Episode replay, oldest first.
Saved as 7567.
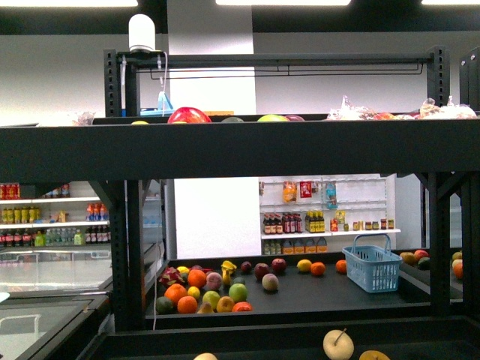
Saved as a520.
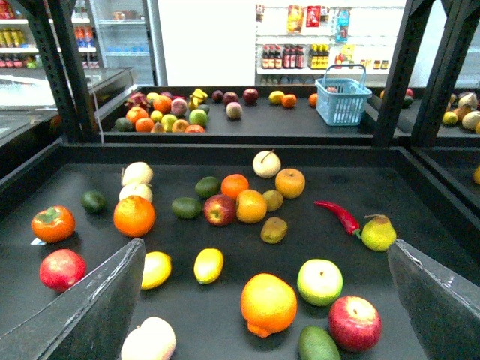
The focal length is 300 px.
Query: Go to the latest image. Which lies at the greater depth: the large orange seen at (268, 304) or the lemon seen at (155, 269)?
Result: the lemon
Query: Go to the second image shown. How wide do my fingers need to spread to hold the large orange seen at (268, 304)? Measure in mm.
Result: 99 mm
